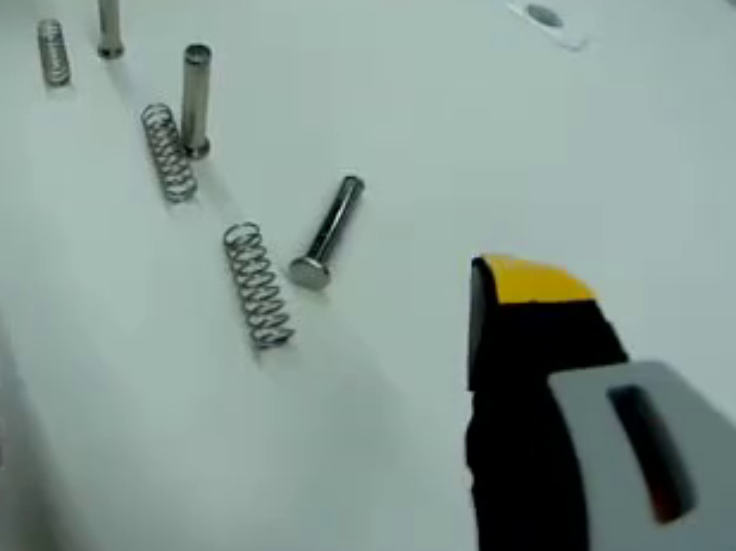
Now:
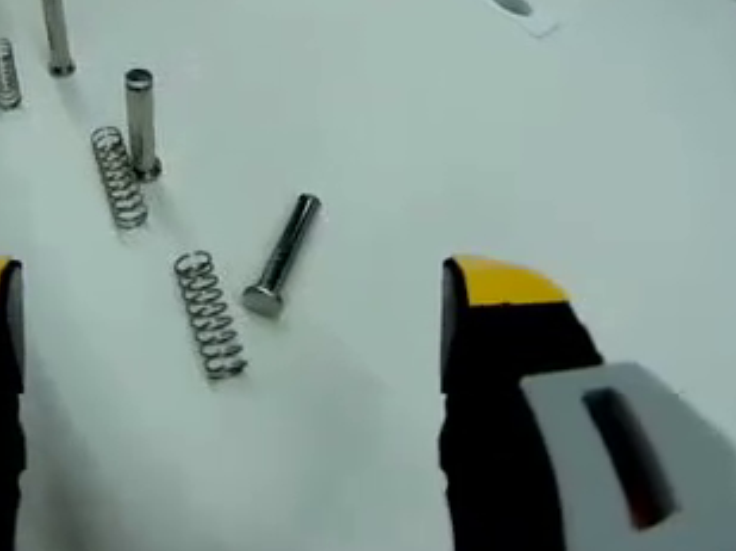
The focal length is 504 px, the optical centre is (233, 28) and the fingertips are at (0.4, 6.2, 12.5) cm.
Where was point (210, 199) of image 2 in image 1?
[254, 178]
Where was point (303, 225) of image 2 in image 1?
[348, 204]
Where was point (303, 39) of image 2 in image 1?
[344, 36]
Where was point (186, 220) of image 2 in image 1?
[233, 197]
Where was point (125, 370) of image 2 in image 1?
[169, 340]
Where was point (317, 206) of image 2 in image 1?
[361, 188]
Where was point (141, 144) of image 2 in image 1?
[192, 122]
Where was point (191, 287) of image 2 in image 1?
[239, 258]
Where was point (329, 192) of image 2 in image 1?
[369, 176]
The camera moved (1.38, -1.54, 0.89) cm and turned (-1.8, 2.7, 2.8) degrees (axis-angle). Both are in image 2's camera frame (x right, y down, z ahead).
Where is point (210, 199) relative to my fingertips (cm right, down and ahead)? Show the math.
In image 1: (254, 178)
Lens distortion: small
Without the rotation = (254, 178) rotated by (1.8, -2.7, -2.8) degrees = (237, 160)
Disparity in y = 160 − 199 = -39 px
Pixels from centre = 160 − 28 = 132 px
Depth = (focal length × move down − pixels from centre × move ahead) ÷ disparity = (504 × (-1.54) − 132 × 0.89) ÷ (-39) = (-776.16 − 117.48) ÷ (-39) = -893.64 ÷ (-39) = 22.9 cm
Right of the camera ≈ -1.1 cm
Down from the camera ≈ 8.1 cm
From the fingertips = (right, down, depth) − fingertips = (-1.1, 8.1, 22.9) − (0.4, 6.2, 12.5) = (-1.5, 1.9, 10.4) cm
Would closing now pinch that exact spot? no
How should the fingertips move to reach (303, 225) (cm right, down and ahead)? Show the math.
In image 1: (348, 204)
Lens distortion: small
Without the rotation = (348, 204) rotated by (1.8, -2.7, -2.8) degrees = (330, 180)
Disparity in y = 180 − 225 = -45 px
Pixels from centre = 180 − 28 = 152 px
Depth = (focal length × move down − pixels from centre × move ahead) ÷ disparity = (504 × (-1.54) − 152 × 0.89) ÷ (-45) = (-776.16 − 135.28) ÷ (-45) = -911.44 ÷ (-45) = 20.3 cm
Right of the camera ≈ 3.0 cm
Down from the camera ≈ 8.4 cm
From the fingertips = (right, down, depth) − fingertips = (3.0, 8.4, 20.3) − (0.4, 6.2, 12.5) = (2.6, 2.2, 7.8) cm
Would closing now pinch that exact spot? no
